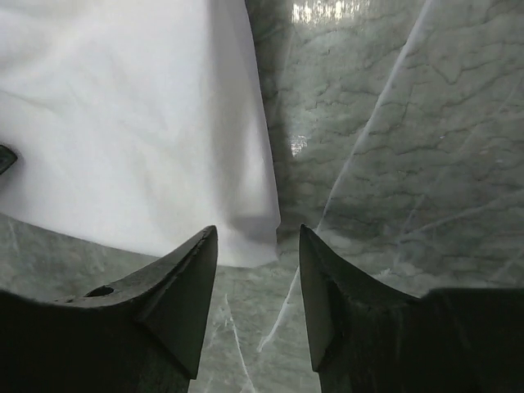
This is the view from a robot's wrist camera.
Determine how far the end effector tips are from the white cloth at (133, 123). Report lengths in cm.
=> 8.6
